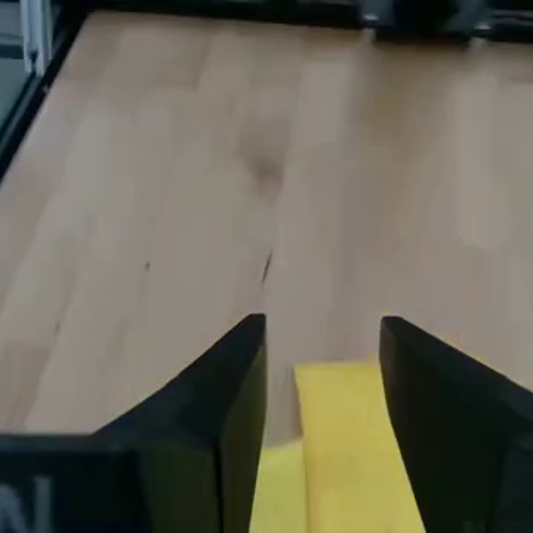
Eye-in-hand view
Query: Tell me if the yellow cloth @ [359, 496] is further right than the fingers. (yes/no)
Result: Yes
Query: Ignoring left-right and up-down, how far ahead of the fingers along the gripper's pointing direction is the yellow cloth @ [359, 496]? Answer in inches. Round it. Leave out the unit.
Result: 5
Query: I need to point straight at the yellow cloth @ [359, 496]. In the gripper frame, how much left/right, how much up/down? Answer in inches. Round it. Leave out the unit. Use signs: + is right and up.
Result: [2, -7]
